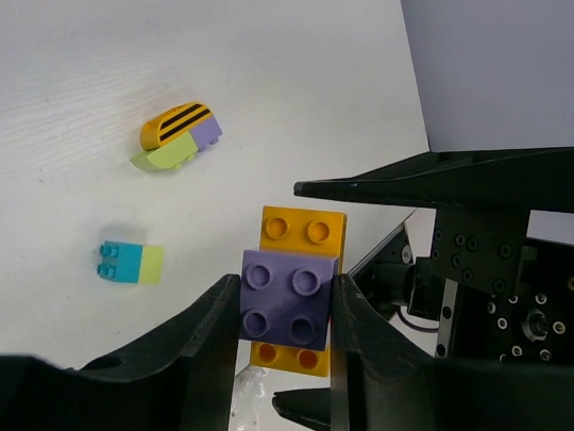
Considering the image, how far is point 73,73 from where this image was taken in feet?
1.08

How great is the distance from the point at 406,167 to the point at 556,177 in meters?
0.07

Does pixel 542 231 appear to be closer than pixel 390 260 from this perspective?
No

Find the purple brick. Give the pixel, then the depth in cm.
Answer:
(289, 299), 14.2 cm

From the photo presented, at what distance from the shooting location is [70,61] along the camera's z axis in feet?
1.07

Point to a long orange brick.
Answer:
(302, 229)

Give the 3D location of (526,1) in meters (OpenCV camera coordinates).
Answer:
(0.341, -0.303, 0.594)

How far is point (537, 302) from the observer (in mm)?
170

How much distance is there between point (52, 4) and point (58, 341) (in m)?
0.25

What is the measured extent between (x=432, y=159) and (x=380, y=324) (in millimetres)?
121

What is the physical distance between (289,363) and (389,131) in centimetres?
55.3

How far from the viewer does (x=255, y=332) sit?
0.14m

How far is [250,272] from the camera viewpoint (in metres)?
0.14

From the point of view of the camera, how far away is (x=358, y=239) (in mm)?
597

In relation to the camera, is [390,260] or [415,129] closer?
[390,260]

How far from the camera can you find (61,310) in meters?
0.32

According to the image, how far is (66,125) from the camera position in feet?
1.06

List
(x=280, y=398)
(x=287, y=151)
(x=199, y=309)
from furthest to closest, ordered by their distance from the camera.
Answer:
1. (x=287, y=151)
2. (x=280, y=398)
3. (x=199, y=309)

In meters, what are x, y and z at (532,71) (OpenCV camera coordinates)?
(0.369, -0.216, 0.624)
